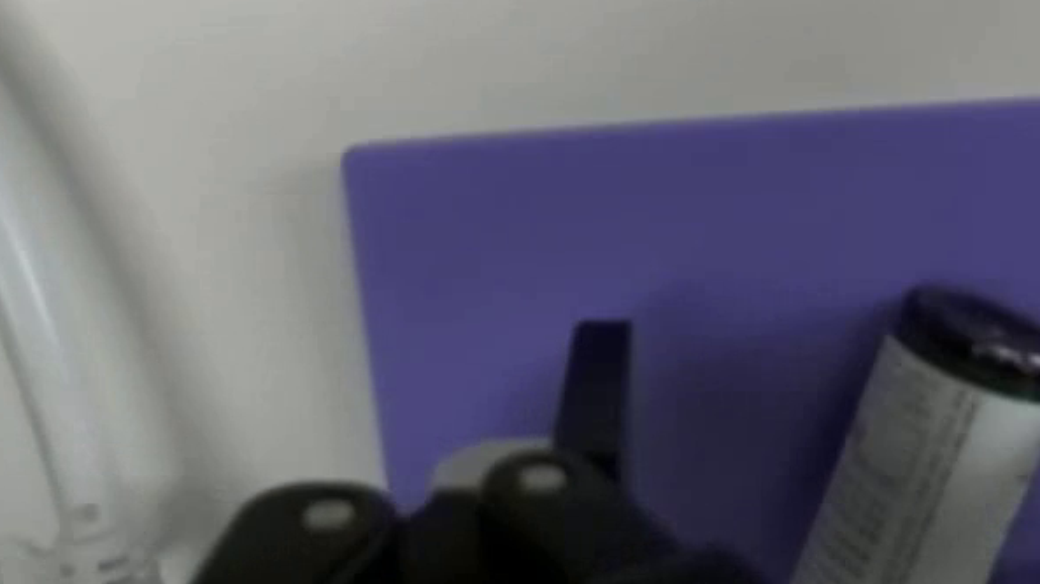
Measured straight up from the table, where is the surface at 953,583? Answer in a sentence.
Its height is 2.4 cm.
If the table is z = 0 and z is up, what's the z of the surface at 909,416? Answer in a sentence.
It's 2.1 cm up.
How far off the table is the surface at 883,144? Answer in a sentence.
It's 0.0 cm up.
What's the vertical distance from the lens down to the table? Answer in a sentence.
The camera is at 17.3 cm.
